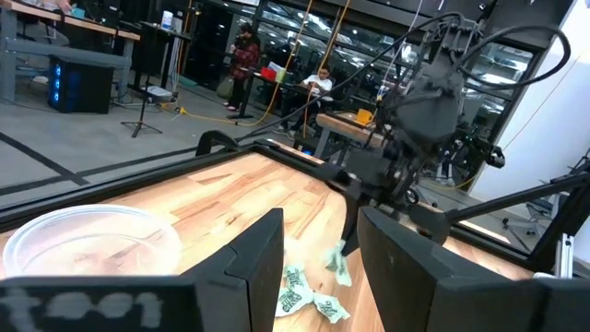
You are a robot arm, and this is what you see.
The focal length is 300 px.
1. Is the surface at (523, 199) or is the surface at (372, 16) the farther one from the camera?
surface at (372, 16)
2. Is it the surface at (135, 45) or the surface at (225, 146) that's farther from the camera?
surface at (135, 45)
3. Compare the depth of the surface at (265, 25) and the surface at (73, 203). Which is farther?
surface at (265, 25)
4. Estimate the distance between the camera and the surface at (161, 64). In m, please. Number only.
4.02
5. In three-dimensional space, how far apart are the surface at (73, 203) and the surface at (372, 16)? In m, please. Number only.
5.06
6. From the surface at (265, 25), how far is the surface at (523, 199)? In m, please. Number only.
4.51
